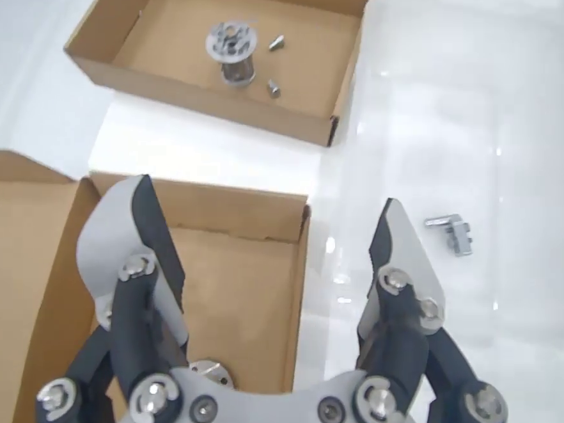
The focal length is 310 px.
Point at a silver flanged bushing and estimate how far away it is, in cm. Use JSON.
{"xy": [231, 42], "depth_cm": 33.2}
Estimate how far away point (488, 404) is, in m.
0.067
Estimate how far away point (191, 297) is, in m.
0.311
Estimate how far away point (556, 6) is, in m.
0.406
